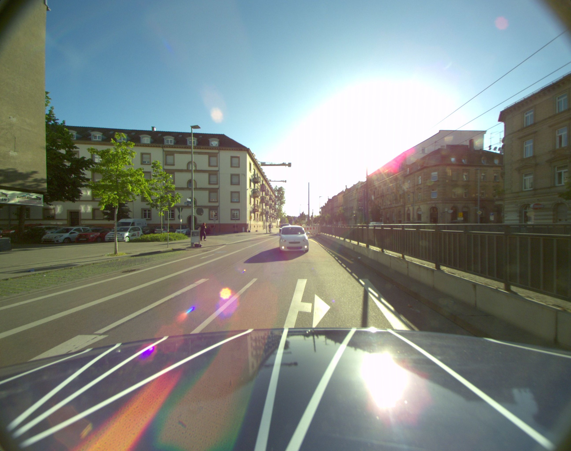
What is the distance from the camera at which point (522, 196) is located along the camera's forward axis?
24.0 m

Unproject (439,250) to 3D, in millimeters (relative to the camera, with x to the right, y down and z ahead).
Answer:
(3217, 482, 4210)

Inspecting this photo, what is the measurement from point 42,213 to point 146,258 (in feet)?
127

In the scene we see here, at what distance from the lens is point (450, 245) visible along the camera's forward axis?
3.89m

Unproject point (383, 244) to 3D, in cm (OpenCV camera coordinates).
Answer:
(334, 59, 690)

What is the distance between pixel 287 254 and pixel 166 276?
576cm

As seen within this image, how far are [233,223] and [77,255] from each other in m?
25.5

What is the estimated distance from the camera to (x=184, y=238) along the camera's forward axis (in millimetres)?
21052

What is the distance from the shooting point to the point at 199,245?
47.7 ft

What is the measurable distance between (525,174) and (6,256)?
4561 cm

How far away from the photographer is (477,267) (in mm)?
3313

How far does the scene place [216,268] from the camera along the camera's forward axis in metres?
8.17

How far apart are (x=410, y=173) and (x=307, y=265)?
48442 millimetres

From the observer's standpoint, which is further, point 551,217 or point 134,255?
point 551,217

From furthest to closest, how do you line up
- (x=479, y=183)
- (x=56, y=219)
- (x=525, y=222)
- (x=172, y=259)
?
(x=479, y=183)
(x=56, y=219)
(x=525, y=222)
(x=172, y=259)

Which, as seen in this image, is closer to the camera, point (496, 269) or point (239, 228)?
point (496, 269)

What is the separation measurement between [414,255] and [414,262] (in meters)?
0.17

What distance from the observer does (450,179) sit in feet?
130

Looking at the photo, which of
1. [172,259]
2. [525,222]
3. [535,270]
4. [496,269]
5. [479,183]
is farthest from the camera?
[479,183]

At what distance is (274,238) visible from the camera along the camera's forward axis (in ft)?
78.0

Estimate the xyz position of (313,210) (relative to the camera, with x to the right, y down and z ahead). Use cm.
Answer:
(574, -371, 4256)

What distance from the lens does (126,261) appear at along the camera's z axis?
32.8 ft

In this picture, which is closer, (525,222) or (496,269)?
(496,269)
